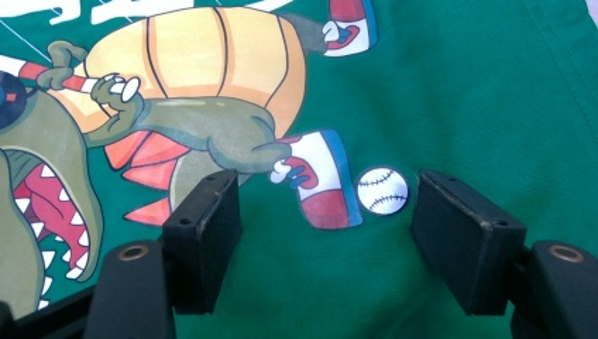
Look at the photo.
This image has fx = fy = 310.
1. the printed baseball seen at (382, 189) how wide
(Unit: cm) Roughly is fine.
2 centimeters
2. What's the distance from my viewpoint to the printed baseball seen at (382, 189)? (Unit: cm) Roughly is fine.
11 centimeters
